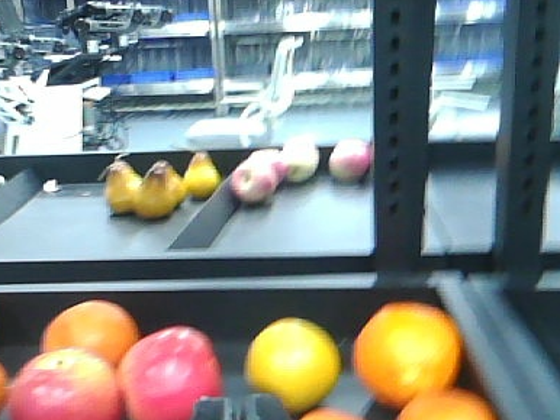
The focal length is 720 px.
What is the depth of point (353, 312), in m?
0.793
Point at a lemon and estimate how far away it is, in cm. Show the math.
Pixel: (292, 358)
Opposite edges: (254, 337), (333, 386)
Span in pixels = sqrt((333 - 254)**2 + (386 - 337)**2) = 93 px
True span ~ 8.4 cm
Depth = focal length * true span / span in pixels = 720 * 8.4 / 93 = 65.0 cm
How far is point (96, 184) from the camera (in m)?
1.595
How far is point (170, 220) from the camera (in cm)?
130.0
